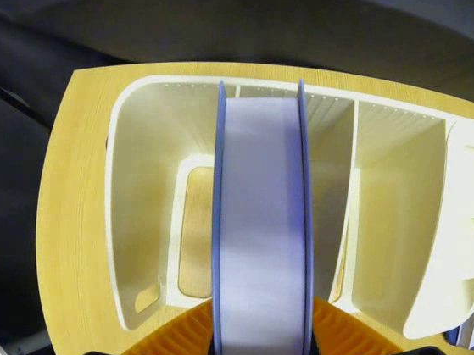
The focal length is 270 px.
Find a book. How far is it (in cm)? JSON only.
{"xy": [263, 240], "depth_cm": 10.4}
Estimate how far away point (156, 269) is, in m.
0.269
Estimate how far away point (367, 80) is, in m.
0.364
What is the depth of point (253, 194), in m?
0.110
